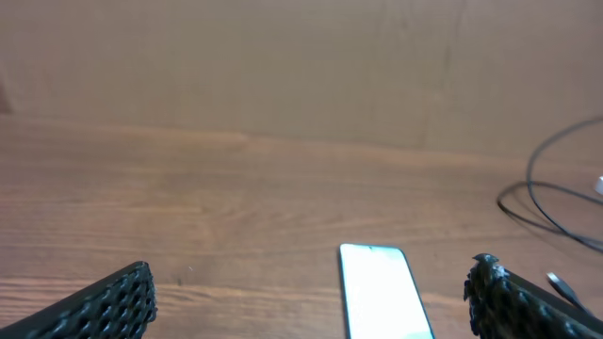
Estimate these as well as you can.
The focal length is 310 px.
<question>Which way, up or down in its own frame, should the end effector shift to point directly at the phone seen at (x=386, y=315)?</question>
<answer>down</answer>
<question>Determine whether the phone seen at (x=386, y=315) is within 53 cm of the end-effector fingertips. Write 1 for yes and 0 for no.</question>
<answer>1</answer>
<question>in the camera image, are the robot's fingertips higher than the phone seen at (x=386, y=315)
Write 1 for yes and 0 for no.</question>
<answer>1</answer>
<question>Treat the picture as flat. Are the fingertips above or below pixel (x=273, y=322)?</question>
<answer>above</answer>
